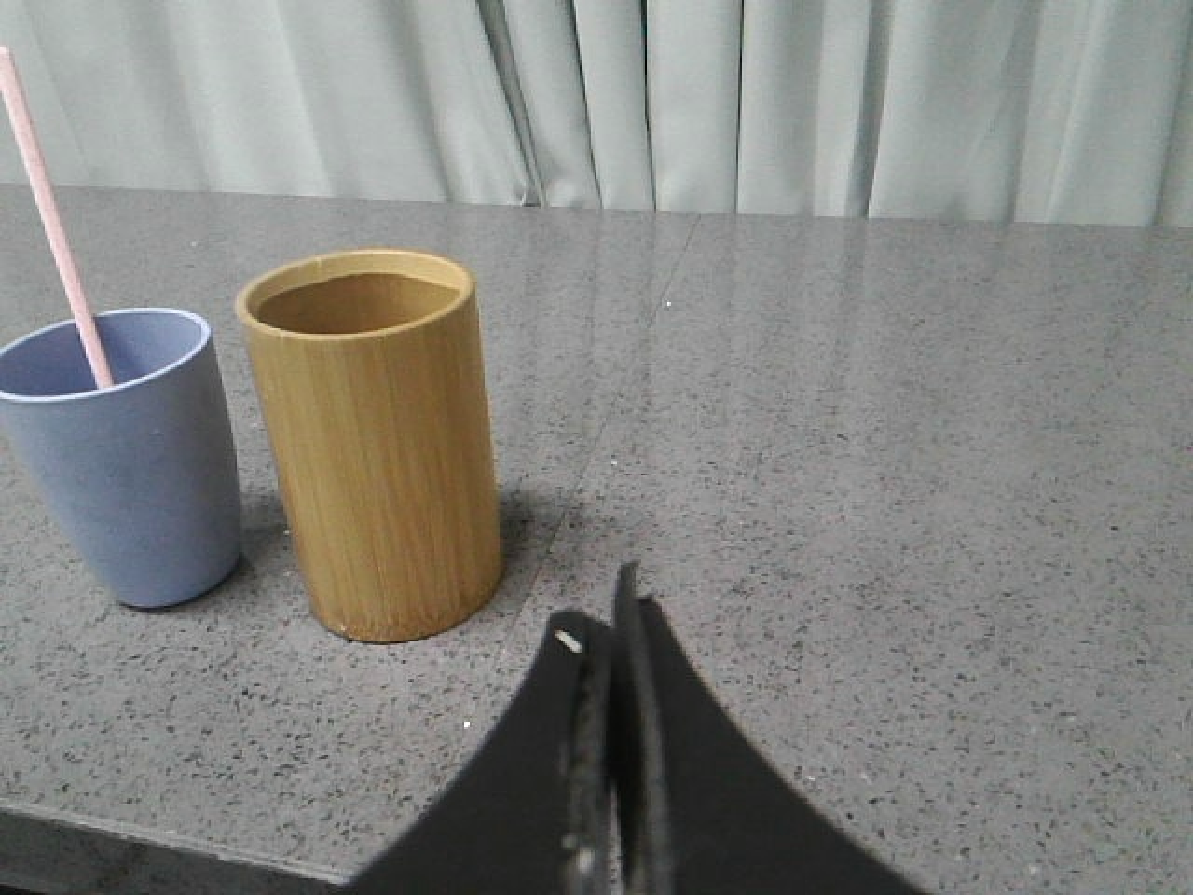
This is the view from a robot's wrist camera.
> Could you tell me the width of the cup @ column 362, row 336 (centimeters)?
7.5 cm
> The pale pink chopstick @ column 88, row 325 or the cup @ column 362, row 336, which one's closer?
The cup
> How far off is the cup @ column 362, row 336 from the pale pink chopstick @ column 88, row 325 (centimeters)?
14.7 cm
